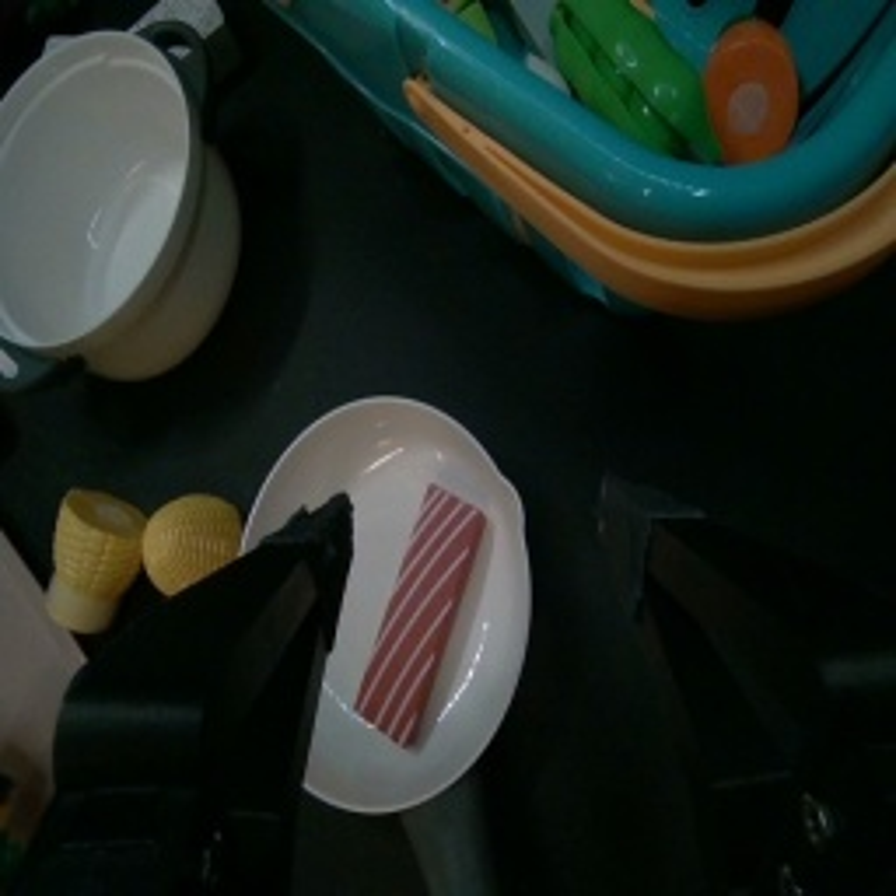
width of the red striped strip?
[A] 4.0 centimeters
[B] 7.2 centimeters
[C] 12.9 centimeters
[D] 2.2 centimeters
D
What's the depth to the red striped strip?
[A] 1.9 centimeters
[B] 4.1 centimeters
[C] 19.4 centimeters
[D] 8.9 centimeters
C
